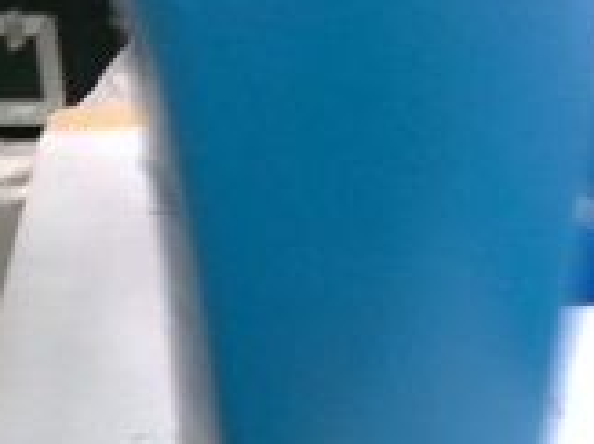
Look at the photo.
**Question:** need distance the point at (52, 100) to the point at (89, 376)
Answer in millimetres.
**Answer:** about 1812 mm

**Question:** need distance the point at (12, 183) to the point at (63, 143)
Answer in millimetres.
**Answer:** about 1435 mm

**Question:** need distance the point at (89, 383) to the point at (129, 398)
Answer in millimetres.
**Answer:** about 18 mm

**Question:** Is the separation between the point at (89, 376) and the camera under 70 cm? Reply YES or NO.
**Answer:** YES

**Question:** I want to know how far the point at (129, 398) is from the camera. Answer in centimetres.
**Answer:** about 29.5 cm

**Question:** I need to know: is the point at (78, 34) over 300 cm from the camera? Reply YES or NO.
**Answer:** NO

